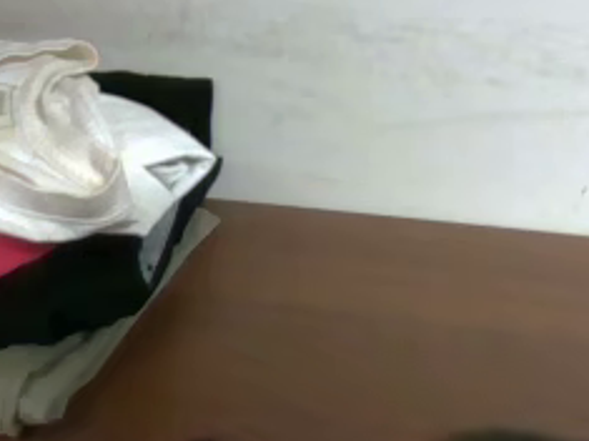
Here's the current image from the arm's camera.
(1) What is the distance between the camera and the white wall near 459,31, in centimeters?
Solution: 58.8 centimeters
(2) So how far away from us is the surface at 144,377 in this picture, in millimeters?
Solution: 420 millimeters
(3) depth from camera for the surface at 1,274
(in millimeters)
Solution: 402 millimeters
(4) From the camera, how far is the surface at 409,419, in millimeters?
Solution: 408 millimeters
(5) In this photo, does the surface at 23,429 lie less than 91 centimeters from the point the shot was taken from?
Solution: yep
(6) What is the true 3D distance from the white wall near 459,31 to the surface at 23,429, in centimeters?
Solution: 39.6 centimeters
